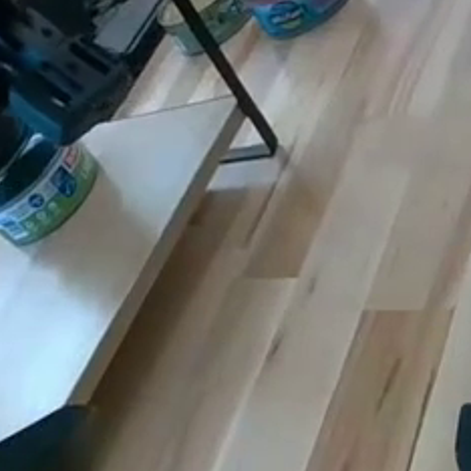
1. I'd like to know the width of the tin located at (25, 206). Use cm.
4.7
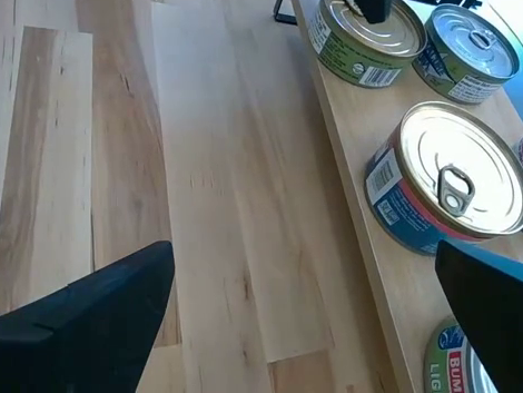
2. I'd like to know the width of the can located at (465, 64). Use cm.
7.1
